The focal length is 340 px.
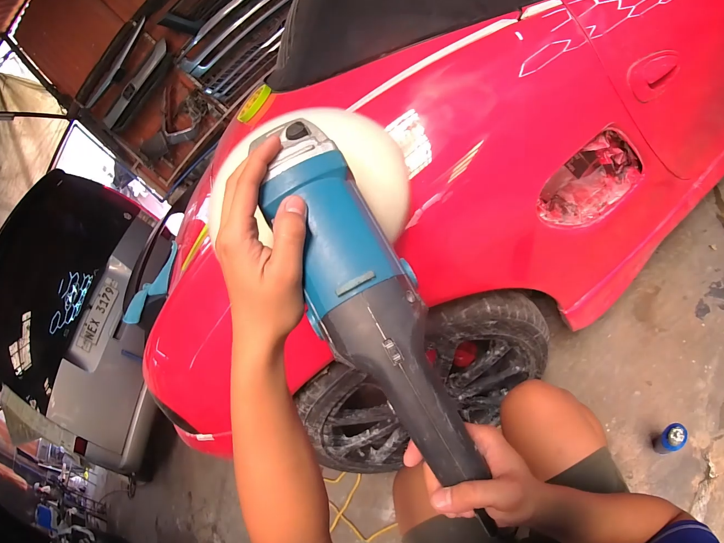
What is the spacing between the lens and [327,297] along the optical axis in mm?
240

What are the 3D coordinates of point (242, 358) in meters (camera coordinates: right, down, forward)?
(-0.100, 0.069, 0.262)

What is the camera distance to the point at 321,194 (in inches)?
10.21

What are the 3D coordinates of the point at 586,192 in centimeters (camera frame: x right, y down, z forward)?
(42.6, -16.5, 54.0)

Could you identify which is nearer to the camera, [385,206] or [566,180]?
[385,206]

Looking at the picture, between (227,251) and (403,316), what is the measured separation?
0.139 meters

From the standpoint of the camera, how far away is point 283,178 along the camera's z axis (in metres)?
0.261

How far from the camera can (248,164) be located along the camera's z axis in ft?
0.819

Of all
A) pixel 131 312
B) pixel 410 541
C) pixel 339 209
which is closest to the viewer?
pixel 339 209

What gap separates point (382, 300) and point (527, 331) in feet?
1.636

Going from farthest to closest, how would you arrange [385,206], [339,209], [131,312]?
[131,312] → [385,206] → [339,209]

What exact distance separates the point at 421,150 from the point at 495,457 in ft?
1.288

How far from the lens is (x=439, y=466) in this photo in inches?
8.47

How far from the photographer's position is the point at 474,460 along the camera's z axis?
218 mm

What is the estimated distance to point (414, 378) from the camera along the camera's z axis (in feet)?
0.725

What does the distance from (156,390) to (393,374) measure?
0.872 metres

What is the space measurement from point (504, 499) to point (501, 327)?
0.429m

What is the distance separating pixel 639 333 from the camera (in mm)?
734

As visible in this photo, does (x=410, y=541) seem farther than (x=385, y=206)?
Yes

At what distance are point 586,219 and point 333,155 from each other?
0.499 meters

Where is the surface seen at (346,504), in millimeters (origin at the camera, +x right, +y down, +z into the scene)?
(-84, 834, 1017)

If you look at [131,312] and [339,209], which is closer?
[339,209]

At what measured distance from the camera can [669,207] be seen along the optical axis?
0.569 metres
